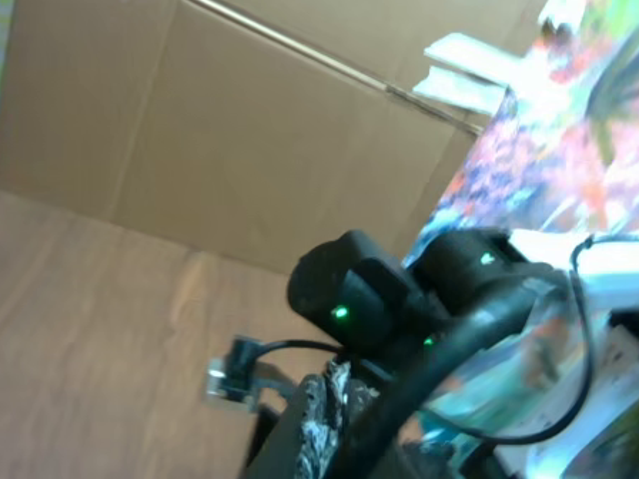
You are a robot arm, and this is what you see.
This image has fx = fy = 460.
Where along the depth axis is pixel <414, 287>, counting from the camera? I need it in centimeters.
roughly 34.0 cm
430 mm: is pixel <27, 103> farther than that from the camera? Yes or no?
yes
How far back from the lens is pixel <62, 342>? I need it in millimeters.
roughly 616 mm
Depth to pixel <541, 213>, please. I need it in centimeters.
roughly 103.6 cm
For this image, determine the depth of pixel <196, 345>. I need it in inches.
roughly 28.1 in
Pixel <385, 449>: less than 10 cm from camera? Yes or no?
yes
